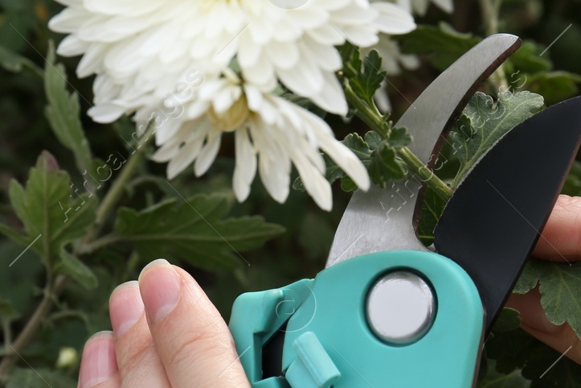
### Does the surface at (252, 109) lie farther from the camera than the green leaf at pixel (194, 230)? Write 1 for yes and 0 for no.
0

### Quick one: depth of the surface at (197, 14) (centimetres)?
It's about 25.7 centimetres away.

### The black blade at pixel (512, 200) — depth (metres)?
Roughly 0.268 metres from the viewpoint.

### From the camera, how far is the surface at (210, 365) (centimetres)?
Its depth is about 27.0 centimetres.

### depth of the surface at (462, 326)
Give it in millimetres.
I'd estimate 262 millimetres.

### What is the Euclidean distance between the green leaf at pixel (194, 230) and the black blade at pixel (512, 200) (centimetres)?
Approximately 8.8 centimetres.

